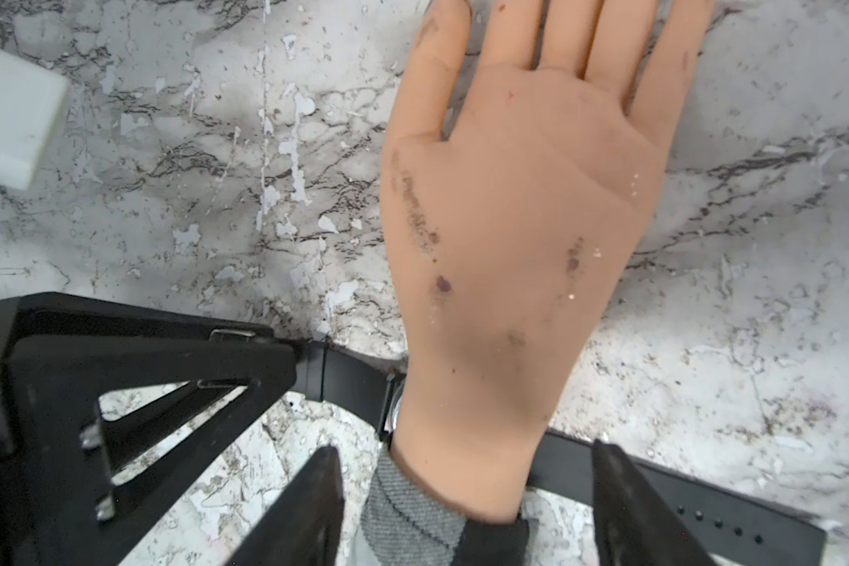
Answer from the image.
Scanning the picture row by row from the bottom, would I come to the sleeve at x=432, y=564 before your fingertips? yes
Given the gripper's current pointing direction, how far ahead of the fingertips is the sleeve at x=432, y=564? 10mm
